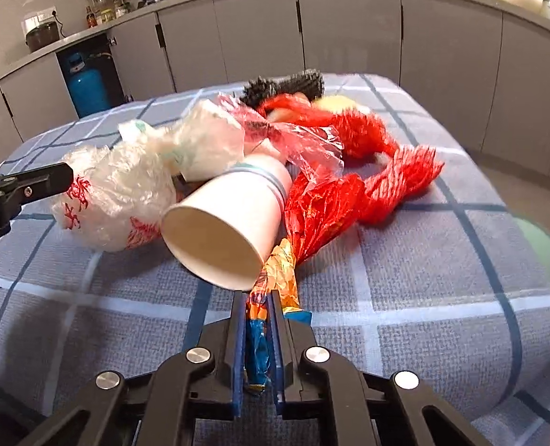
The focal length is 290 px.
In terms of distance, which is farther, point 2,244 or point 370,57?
point 370,57

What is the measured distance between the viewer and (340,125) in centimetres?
26.2

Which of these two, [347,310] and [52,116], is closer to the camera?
[347,310]

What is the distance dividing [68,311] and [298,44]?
4.259 feet

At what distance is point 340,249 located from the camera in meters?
0.205

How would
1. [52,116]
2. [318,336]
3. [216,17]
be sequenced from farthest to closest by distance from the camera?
[52,116] > [216,17] > [318,336]

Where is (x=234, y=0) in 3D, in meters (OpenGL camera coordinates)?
(-0.163, 1.030, -1.046)

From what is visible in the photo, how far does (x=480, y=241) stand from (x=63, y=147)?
63.5 cm

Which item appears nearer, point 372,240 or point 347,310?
point 347,310

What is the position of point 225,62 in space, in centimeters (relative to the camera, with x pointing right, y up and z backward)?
(-23.5, 81.8, -130.9)

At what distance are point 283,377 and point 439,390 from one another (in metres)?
0.118

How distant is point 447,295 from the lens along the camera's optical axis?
0.541 ft

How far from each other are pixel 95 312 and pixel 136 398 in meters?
0.148

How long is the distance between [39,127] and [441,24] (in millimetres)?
2013

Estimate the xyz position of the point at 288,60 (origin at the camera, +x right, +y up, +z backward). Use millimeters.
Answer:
(72, 743, -1185)

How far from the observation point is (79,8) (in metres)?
1.414

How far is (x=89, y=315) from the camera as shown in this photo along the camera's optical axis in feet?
0.564

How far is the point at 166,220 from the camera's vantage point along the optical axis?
167 millimetres

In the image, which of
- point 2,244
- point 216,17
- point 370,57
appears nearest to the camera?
point 2,244

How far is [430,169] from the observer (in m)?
0.225

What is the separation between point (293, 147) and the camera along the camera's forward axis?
8.28 inches

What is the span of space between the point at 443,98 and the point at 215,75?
112.4cm

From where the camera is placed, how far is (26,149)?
481mm
